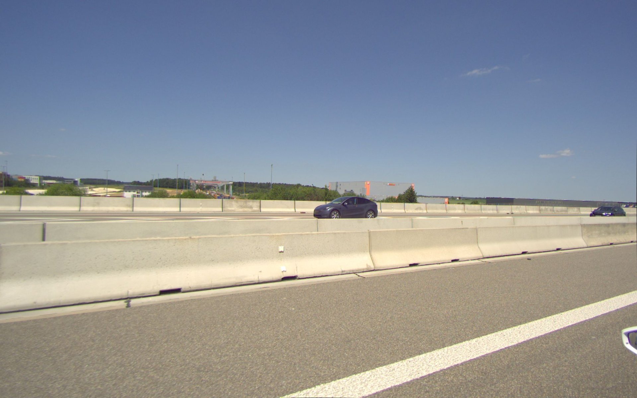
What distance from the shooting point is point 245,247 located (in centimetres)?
577

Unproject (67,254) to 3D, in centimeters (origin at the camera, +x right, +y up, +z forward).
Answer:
(-350, -70, 452)

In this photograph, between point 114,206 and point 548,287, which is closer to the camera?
point 548,287

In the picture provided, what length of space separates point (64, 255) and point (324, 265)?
4110 millimetres

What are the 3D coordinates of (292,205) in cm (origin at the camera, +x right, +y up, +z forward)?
(-288, -43, 3268)

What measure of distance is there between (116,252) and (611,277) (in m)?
9.19

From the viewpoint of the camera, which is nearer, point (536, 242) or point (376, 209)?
point (536, 242)

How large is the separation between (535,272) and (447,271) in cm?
195

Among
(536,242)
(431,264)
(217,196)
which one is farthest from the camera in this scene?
(217,196)

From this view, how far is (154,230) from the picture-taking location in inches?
284

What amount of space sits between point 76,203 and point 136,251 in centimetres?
2564

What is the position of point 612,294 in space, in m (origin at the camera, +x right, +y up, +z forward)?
(4.86, -1.48, 5.44)

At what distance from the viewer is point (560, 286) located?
5.90 metres

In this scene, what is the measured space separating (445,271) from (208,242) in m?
4.75

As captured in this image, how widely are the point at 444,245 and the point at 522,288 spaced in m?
2.72

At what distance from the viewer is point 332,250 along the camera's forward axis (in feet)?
21.9

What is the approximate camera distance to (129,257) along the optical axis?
489 centimetres

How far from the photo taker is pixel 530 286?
19.3ft

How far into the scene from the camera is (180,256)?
5.24m

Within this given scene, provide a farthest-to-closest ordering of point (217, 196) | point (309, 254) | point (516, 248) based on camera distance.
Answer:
point (217, 196) → point (516, 248) → point (309, 254)

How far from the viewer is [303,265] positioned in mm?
6238

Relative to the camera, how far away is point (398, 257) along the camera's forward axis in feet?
24.4

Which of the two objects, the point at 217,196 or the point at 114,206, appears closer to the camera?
the point at 114,206
